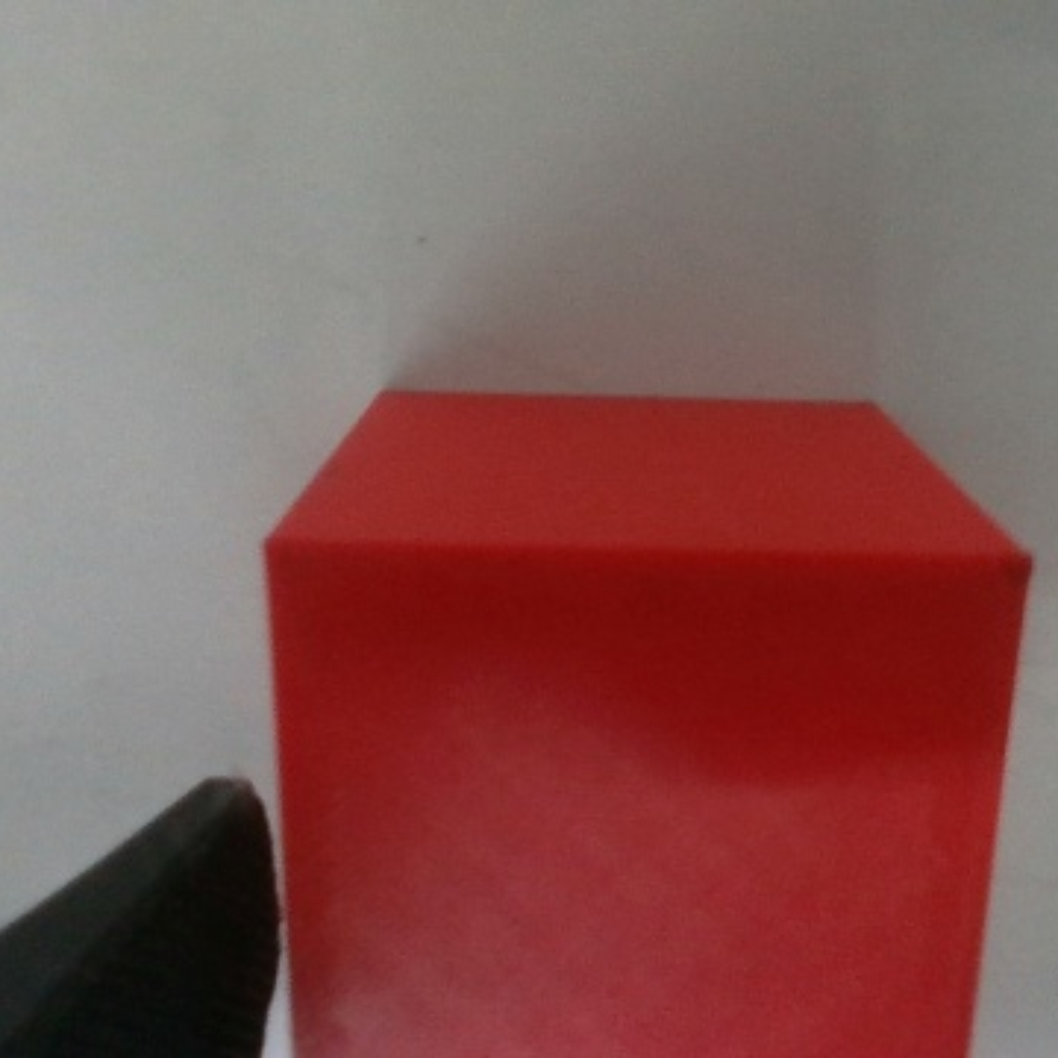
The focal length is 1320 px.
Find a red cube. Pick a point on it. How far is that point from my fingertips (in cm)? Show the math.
Where the fingertips would meet: at (665, 893), depth ≈ 11.9 cm
Red cube: at (645, 612), depth ≈ 9.0 cm
Forward = object depth - fingertip depth = 9.0 - 11.9 = -2.9 cm
Right of the fingertips ≈ -0.3 cm
Down from the fingertips ≈ -2.7 cm
Distance = √(forward² + right² + down²) = √((-2.9)² + (-0.3)² + (-2.7)²) = 4.0 cm
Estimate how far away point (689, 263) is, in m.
0.131
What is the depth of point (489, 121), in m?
0.128
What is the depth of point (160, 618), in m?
0.139
